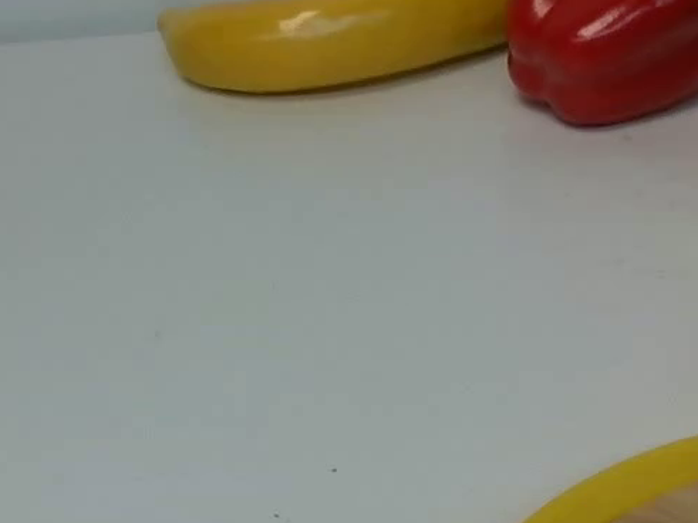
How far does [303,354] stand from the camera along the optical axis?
37.1 centimetres

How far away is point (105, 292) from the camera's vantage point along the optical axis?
40.1 cm

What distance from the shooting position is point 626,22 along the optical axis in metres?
0.440

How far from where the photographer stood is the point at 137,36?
21.76 inches

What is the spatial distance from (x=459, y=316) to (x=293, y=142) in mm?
119

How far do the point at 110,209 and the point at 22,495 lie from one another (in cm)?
13.9

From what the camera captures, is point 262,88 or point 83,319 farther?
point 262,88

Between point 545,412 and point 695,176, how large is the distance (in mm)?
129

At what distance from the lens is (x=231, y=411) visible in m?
0.352

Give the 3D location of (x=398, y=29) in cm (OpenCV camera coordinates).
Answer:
(1.8, -8.5, 48.7)

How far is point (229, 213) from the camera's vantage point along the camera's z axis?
435mm

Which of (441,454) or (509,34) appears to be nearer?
(441,454)

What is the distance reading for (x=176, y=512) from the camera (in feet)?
1.051

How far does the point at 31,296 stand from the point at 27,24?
0.191 meters

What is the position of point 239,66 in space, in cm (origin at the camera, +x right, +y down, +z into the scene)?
(-4.1, -7.3, 48.9)

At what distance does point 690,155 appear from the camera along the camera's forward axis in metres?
0.451

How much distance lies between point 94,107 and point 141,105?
0.019 meters

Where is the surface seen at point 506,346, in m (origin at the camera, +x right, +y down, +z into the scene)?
(0.045, 0.024, 0.371)

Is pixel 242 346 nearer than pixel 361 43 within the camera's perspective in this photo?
Yes

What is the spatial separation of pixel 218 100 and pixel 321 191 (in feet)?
0.265

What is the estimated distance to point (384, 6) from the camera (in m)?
0.484
